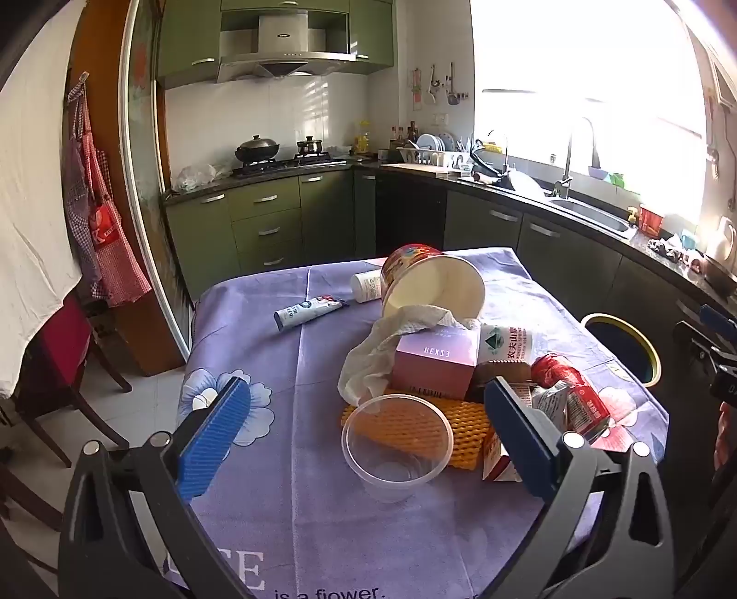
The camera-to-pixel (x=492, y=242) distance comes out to 106 cm.
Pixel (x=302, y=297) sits 47 cm from the camera.
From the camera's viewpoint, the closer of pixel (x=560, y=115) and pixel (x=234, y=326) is pixel (x=234, y=326).
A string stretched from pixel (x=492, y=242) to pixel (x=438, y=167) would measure 60 cm.
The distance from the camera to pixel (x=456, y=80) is 139 cm.
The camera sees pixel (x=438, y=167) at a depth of 138 cm.
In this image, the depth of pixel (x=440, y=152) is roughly 140 cm.
